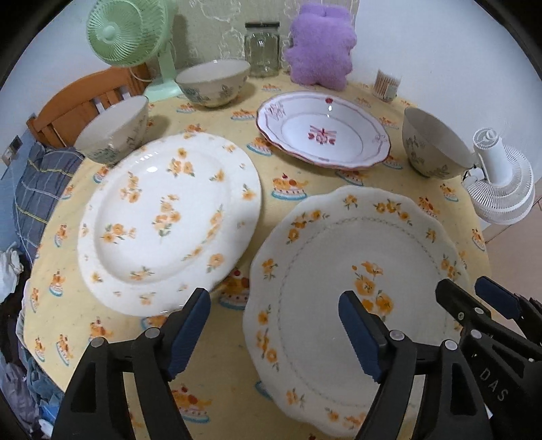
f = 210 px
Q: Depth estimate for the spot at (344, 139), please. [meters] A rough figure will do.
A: Its depth is about 0.25 m.
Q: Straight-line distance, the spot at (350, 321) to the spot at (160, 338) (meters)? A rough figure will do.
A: I get 0.09 m.
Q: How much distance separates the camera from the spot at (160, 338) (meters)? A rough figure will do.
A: Roughly 0.07 m.
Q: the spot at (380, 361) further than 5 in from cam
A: No
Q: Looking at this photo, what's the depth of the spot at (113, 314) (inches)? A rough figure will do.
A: Roughly 6 in.
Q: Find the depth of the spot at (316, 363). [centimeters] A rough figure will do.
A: Depth: 13 cm.
